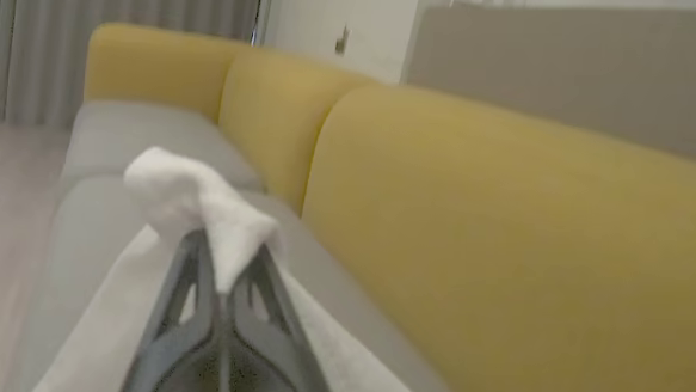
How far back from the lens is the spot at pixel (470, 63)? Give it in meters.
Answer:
1.5 metres
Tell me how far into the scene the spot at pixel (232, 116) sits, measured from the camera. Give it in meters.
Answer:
2.3 metres
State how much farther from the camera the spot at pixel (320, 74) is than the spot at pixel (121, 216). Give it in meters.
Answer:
0.6 metres
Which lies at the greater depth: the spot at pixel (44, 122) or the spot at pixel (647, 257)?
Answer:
The spot at pixel (44, 122)
